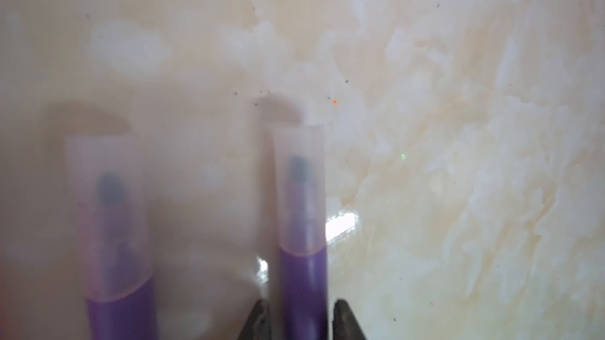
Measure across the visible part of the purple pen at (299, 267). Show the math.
True size ≈ 1.6 cm
Opposite edges: (281, 268), (327, 267)
Size in pixels = sqrt((327 - 281)^2 + (268 - 267)^2) = 46 px
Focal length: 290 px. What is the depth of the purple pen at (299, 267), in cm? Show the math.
Distance from the camera = focal length * true size / size in pixels = 290 * 1.6 / 46 = 10.1 cm
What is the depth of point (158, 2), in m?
0.077
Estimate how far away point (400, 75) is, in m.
0.112
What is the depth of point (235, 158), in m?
0.089
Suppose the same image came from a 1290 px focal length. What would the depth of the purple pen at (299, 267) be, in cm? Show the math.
Distance from the camera = focal length * true size / size in pixels = 1290 * 1.6 / 46 = 44.9 cm
